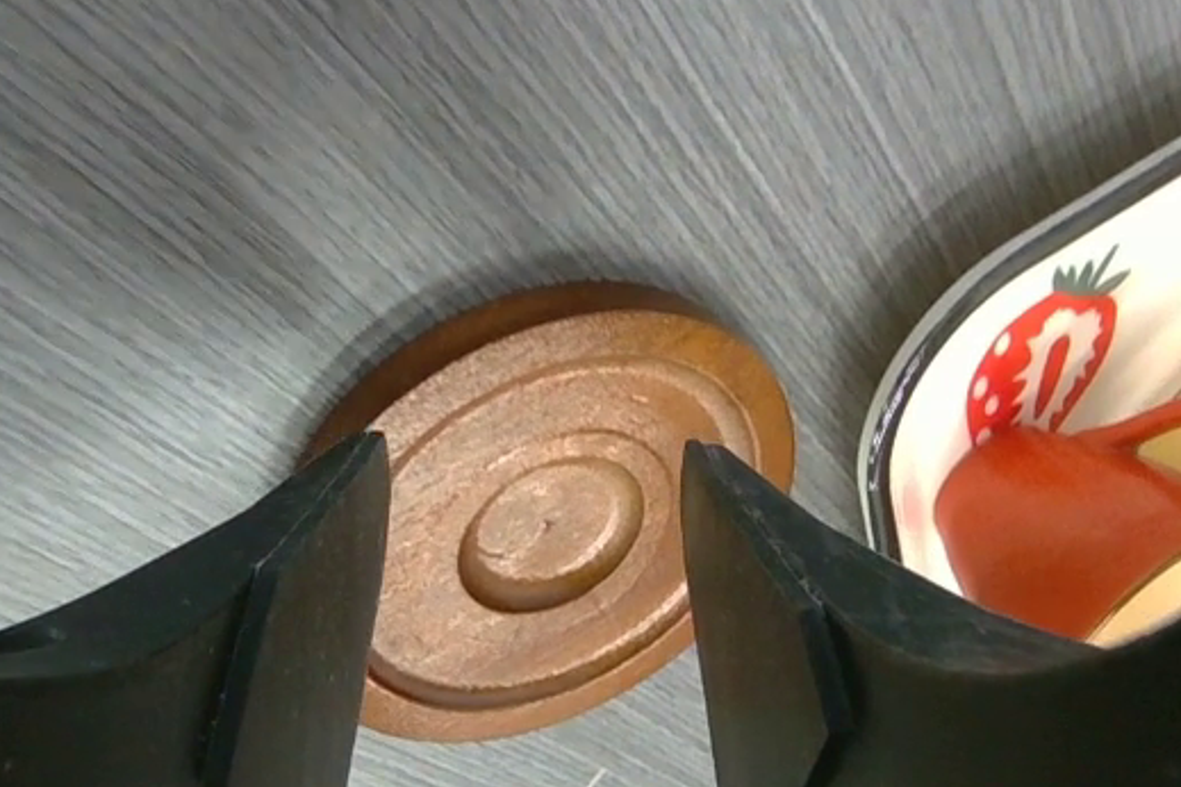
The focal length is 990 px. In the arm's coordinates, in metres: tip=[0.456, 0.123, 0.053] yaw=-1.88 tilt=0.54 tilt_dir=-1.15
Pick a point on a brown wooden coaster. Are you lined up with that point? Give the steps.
Brown wooden coaster: pixel (538, 408)
Where the gripper would land: (474, 375)
Offset right in the image: about 0.012 m
Offset up in the image: about -0.011 m
Image right, in the arm's axes = (cos(yaw), sin(yaw)) = (cos(-1.88), sin(-1.88)) = (-0.304, -0.953)
Image up, in the arm's axes = (-sin(yaw), cos(yaw)) = (0.953, -0.304)
Move = offset right * image right + offset up * image up = 0.012 * (-0.304, -0.953) + (-0.011) * (0.953, -0.304) = (-0.014, -0.008) m
New position = tip + move = (0.456, 0.123) + (-0.014, -0.008) = (0.442, 0.115) m
Distance to move = sqrt((-0.014)^2 + (-0.008)^2) = 0.016 m
Lined up (within 0.02 m)? 0.016 < 0.02, so yes
